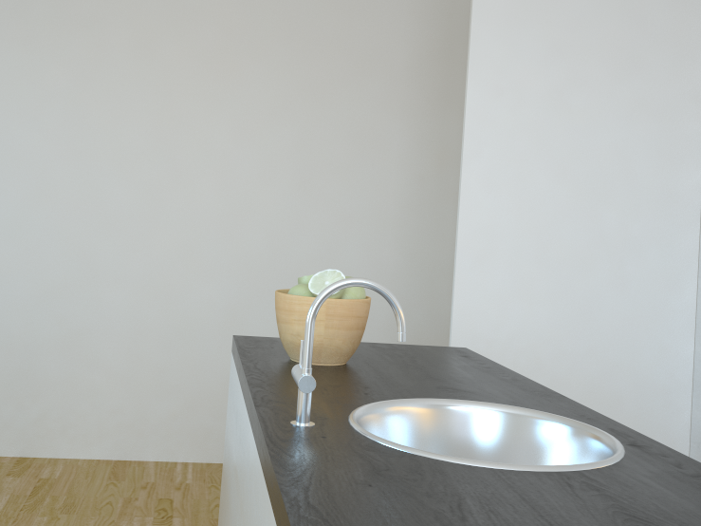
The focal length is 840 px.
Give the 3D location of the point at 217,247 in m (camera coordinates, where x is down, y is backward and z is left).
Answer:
(-0.08, -4.29, 0.68)

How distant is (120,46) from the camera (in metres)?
4.14

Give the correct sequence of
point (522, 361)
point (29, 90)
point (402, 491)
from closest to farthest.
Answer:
point (402, 491)
point (522, 361)
point (29, 90)

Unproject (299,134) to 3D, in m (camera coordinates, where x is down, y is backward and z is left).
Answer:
(-0.67, -4.33, 0.27)

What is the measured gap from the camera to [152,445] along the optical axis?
4285mm

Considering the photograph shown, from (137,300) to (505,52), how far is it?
87.6 inches

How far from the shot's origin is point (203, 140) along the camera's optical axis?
13.9 feet

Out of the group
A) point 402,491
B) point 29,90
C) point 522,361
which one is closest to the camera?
point 402,491

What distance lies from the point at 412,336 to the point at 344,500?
360 centimetres

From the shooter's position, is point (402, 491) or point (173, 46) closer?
point (402, 491)

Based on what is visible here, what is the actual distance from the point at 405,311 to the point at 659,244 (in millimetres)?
1557

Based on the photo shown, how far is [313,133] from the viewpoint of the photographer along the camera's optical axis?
4342 mm

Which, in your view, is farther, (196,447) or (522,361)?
(196,447)

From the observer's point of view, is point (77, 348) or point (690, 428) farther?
point (77, 348)

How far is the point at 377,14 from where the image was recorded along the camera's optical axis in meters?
4.37

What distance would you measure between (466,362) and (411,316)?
2.53m

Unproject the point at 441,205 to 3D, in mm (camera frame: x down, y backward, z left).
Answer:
(-308, -4490, -485)

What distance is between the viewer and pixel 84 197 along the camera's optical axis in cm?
415

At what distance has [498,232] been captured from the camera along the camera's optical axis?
3.13 metres

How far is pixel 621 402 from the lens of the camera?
3.25 meters

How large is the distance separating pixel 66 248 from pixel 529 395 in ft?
10.2

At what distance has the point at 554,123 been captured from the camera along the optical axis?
315 cm

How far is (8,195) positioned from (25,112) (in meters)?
0.42
